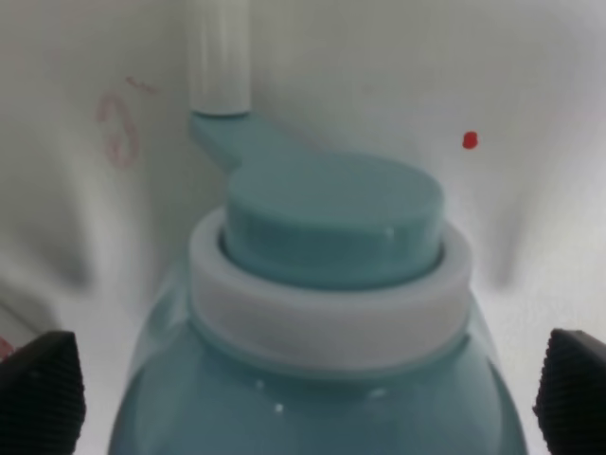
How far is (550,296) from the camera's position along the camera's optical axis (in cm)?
14.9

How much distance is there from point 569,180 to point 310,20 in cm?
7.1

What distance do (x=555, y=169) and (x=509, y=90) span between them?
23 millimetres

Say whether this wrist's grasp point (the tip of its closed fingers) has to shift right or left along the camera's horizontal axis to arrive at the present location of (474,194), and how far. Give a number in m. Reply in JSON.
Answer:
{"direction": "right", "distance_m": 0.038}

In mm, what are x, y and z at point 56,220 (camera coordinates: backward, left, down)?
(-136, 58, -2)

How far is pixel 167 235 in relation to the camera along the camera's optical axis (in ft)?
0.45

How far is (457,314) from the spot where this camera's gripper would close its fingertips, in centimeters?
4.6

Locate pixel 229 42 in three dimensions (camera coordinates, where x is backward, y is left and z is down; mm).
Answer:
(-121, 16, -39)

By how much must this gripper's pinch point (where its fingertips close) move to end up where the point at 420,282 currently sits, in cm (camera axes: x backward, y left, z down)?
(-1.9, -2.5, -1.7)

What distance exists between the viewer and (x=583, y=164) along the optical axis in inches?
5.33

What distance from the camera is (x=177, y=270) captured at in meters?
0.14

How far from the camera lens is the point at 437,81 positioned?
0.416 feet

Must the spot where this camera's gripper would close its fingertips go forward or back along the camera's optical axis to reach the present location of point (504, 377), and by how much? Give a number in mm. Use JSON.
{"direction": "forward", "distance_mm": 38}

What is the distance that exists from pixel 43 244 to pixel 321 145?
0.07 meters

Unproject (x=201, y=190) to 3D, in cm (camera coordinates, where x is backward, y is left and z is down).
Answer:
(-13.4, 2.4, -0.9)

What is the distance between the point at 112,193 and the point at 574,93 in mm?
106

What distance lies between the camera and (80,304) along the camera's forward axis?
0.473 ft

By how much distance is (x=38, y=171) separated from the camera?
13.1 centimetres

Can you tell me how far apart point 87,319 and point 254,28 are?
82 mm

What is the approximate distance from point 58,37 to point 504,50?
94 millimetres

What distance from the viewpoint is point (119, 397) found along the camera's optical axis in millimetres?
155

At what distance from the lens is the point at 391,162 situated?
0.13 m
